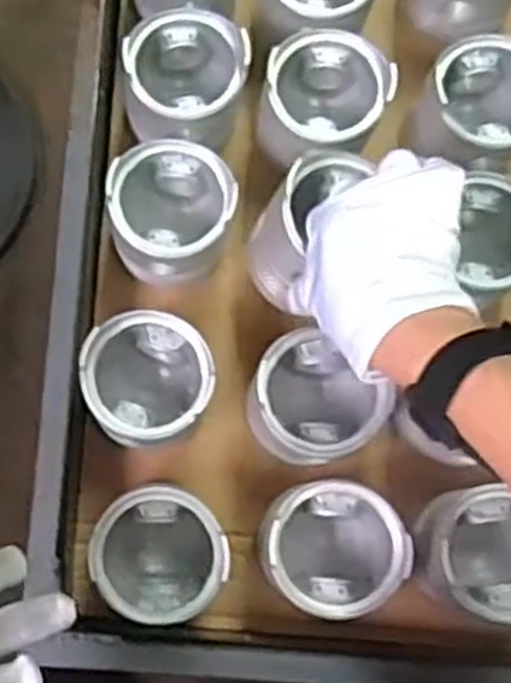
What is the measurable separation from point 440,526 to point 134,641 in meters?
0.209

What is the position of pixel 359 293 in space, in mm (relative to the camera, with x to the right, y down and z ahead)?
(56, -26, 524)

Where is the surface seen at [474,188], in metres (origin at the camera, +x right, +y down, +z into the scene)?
(0.148, -0.105, 0.667)

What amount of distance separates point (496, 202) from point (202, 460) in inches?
10.61

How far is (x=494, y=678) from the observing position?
2.021ft

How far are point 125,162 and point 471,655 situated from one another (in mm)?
401

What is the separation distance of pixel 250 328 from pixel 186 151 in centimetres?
14.1

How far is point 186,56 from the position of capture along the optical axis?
0.693m

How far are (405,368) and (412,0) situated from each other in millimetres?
366

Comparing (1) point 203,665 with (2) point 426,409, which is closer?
(2) point 426,409

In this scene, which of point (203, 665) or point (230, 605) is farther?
point (230, 605)

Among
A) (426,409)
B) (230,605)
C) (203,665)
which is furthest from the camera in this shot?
(230,605)

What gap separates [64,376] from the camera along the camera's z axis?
2.026 feet

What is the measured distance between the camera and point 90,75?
2.200 feet

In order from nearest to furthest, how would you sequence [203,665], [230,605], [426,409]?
1. [426,409]
2. [203,665]
3. [230,605]

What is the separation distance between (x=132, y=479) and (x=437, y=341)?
0.268 metres

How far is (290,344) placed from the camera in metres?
0.622

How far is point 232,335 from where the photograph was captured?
27.39 inches

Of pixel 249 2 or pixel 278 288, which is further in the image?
pixel 249 2

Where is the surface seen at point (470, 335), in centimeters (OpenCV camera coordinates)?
(11.0, -0.3, 50.5)

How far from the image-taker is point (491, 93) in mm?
713

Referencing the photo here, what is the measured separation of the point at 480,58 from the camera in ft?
2.261

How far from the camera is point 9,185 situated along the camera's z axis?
132.8cm
